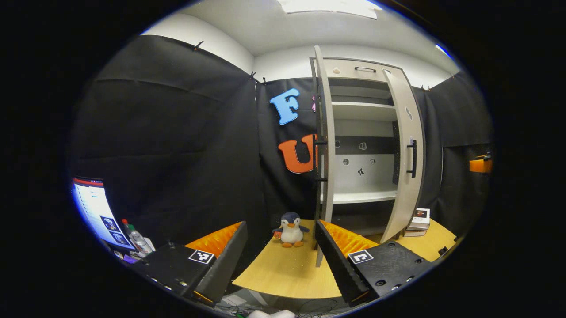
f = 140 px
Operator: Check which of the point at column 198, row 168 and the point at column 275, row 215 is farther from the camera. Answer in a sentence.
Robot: From the camera's viewpoint, the farther of the point at column 198, row 168 and the point at column 275, row 215 is the point at column 275, row 215.
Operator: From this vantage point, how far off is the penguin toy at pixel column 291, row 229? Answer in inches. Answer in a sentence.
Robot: The range from the camera to the penguin toy at pixel column 291, row 229 is 26.4 in.
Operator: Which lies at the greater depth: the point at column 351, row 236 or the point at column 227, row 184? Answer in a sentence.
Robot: Between the point at column 351, row 236 and the point at column 227, row 184, the more distant from the lens is the point at column 227, row 184.
